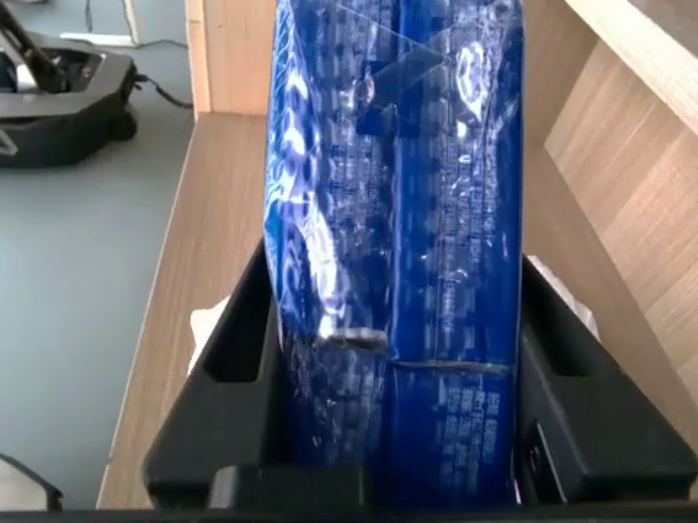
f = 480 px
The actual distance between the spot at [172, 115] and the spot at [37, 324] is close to 1037 millimetres.
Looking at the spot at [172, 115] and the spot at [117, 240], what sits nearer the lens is the spot at [117, 240].
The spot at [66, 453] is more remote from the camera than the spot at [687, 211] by 560 millimetres.
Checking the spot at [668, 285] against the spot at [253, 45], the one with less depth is the spot at [668, 285].
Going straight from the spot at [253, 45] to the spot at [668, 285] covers 522 millimetres.
